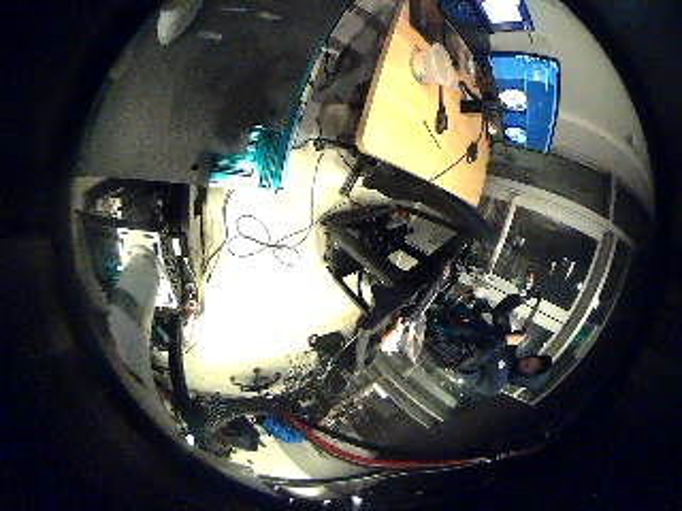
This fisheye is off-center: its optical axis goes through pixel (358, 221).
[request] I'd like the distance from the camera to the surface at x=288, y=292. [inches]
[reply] I'd estimate 48 inches.
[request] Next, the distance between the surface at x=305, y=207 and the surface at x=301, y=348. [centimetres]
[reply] 174 centimetres or so.
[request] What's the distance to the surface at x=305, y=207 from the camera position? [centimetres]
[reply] 110 centimetres, roughly.
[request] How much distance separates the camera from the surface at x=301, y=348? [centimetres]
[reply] Its depth is about 148 centimetres.
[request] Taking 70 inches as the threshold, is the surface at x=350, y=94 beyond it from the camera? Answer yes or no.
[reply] No
